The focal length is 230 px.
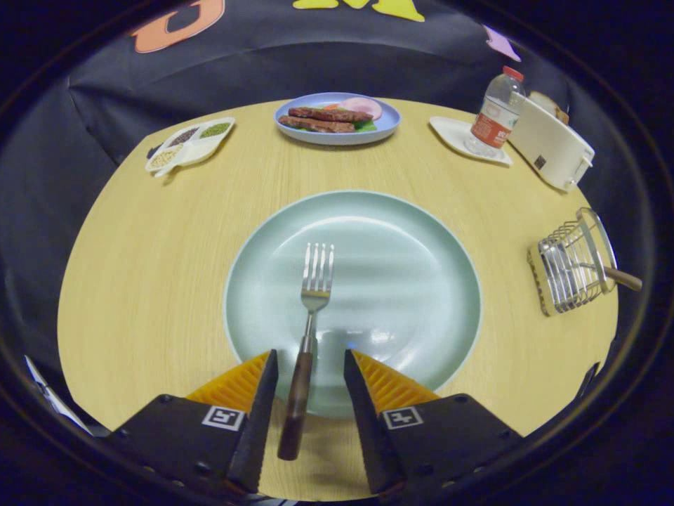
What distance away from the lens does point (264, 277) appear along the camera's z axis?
18.9cm

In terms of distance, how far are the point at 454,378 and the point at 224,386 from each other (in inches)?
7.41

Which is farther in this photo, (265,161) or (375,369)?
(265,161)

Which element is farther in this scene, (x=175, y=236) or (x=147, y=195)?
(x=147, y=195)

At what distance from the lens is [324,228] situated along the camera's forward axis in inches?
8.42

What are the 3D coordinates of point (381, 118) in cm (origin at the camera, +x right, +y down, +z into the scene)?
(8.7, -27.5, 33.1)

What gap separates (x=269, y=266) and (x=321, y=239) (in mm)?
55

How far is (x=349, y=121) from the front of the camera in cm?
28.8

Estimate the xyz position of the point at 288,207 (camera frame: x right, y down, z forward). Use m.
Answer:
(-0.043, -0.047, 0.197)

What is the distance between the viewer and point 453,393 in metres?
0.146

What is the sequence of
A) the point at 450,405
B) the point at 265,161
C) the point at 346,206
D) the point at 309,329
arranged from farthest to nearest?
the point at 265,161, the point at 346,206, the point at 309,329, the point at 450,405

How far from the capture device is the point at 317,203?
207mm

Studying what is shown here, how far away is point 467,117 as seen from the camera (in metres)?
0.386

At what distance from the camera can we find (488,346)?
0.167 m

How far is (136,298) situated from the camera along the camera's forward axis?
18.3 cm

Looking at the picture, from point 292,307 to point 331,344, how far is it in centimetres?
4.7

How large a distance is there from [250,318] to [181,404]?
0.377ft

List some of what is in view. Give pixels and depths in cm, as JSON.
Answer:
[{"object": "white saucer", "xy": [453, 133], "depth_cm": 32.7}]
